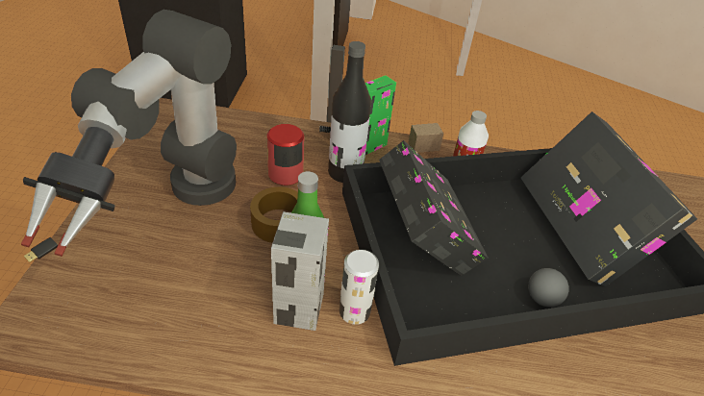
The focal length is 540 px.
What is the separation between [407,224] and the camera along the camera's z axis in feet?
2.98

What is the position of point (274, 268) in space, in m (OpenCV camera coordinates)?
(-0.112, 0.103, 0.786)

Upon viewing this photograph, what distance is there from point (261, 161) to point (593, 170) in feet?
2.21

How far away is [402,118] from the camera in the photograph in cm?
290.0

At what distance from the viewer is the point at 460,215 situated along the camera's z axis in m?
0.99

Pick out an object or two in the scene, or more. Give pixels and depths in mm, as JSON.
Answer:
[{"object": "can", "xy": [358, 286], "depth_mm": 822}, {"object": "box", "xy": [298, 269], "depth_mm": 780}]

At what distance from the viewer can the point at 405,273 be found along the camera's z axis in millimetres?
979

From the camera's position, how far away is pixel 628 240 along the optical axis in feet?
3.04

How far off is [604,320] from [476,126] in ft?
1.44

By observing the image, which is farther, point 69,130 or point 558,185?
point 69,130

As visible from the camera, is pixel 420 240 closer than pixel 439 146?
Yes

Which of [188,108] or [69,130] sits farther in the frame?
[69,130]

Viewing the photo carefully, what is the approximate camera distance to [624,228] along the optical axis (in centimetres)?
93.7

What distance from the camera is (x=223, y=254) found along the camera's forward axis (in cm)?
98.2

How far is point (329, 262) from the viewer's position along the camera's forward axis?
0.99 m

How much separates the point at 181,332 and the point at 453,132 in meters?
2.22

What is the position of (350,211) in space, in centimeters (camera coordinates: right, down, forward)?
(-0.3, 2.7, 106.1)

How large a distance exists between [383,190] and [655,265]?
0.55 m
